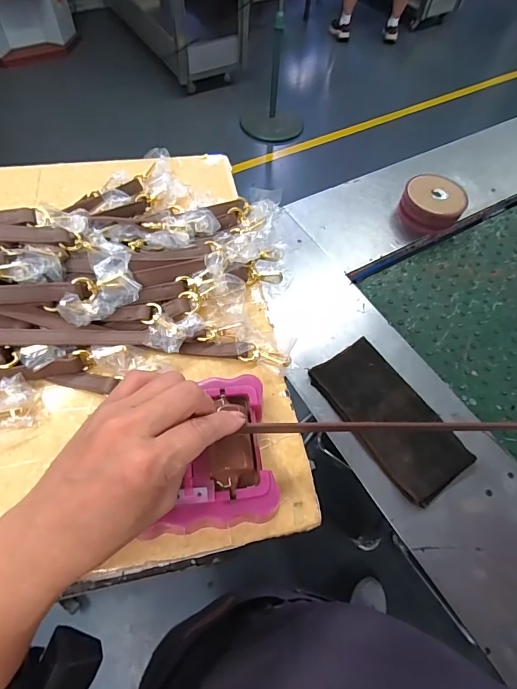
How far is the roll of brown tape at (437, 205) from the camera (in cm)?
79.7
